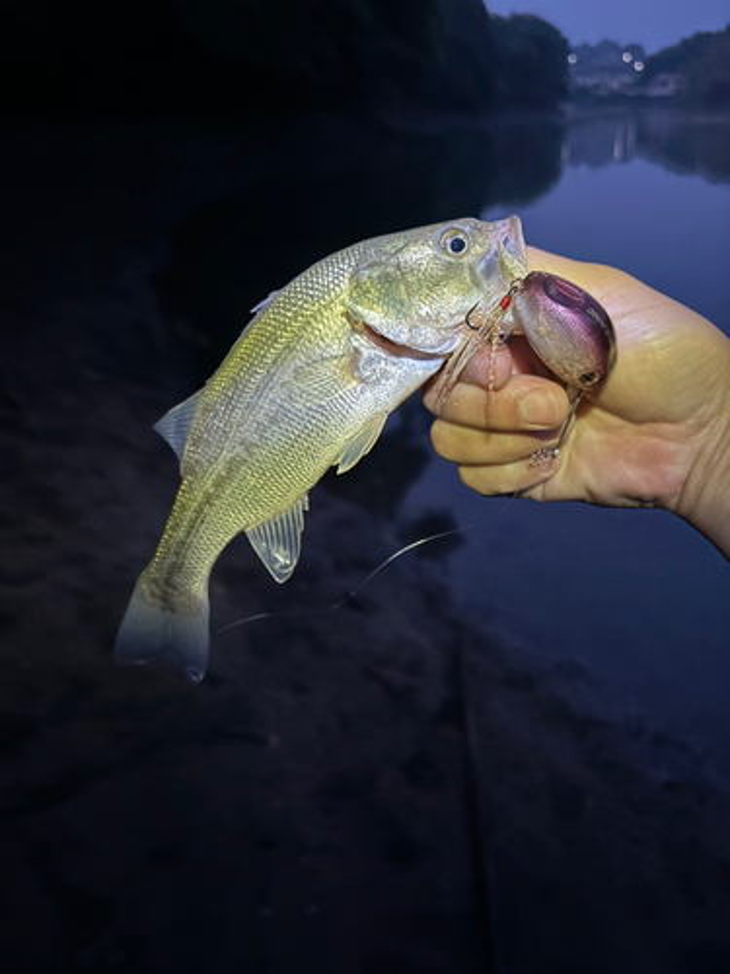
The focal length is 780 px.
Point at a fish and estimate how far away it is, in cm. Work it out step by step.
Pixel: (306, 412)
Edges: (115, 657), (462, 221)
Size in the image = sqrt((462 - 115)^2 + (657 - 221)^2) = 557 px
Real size: about 24.9 cm
Distance from the camera = focal length * real size / size in the image = 780 * 24.9 / 557 = 34.9 cm
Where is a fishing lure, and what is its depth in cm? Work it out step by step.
Pixel: (547, 336)
Edges: (472, 332), (616, 343)
Size in the image = sqrt((616 - 472)^2 + (343 - 332)^2) = 144 px
Real size: about 6.0 cm
Distance from the camera = focal length * real size / size in the image = 780 * 6.0 / 144 = 32.5 cm
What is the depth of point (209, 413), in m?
0.351
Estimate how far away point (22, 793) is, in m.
0.490
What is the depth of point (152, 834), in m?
0.491
